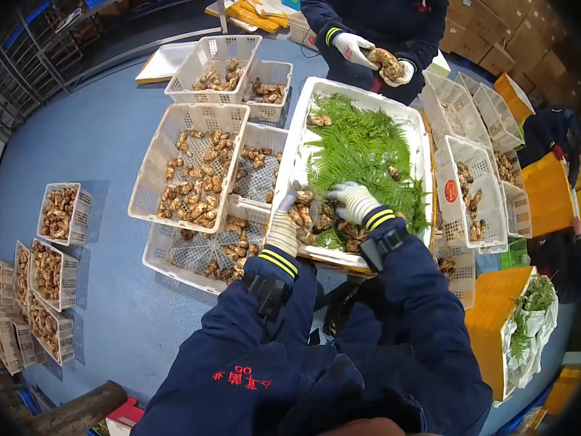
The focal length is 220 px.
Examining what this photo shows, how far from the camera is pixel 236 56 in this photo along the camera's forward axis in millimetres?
1000

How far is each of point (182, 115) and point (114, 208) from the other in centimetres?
66.2

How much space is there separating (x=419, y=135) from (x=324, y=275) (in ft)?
2.25

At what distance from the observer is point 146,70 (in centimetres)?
112.1

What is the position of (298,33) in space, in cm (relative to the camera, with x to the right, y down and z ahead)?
(7.4, -139.7, 125.7)

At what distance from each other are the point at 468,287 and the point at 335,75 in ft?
3.84

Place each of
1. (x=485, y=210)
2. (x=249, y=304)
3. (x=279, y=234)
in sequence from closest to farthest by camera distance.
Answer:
(x=249, y=304)
(x=279, y=234)
(x=485, y=210)

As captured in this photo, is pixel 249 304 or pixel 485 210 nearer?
pixel 249 304

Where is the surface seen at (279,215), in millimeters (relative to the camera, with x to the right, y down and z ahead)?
(-21, -6, 448)

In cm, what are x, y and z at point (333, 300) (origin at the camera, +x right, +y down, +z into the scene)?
(19.8, 38.0, 97.0)

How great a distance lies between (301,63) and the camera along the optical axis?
4.320ft

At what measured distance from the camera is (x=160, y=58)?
1.16m

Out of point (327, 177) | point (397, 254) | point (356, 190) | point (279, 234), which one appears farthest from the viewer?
point (327, 177)

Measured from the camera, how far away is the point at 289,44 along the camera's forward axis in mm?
1364

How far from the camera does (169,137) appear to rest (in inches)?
31.11

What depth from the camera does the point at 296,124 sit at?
60.9 centimetres

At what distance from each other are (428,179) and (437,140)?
540mm

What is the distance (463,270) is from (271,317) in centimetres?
103.0

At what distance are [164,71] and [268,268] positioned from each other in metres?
1.57

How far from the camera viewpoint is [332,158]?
2.094 ft

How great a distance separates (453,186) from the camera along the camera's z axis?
732 mm

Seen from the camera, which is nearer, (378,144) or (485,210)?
(378,144)

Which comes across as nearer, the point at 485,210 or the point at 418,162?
the point at 418,162
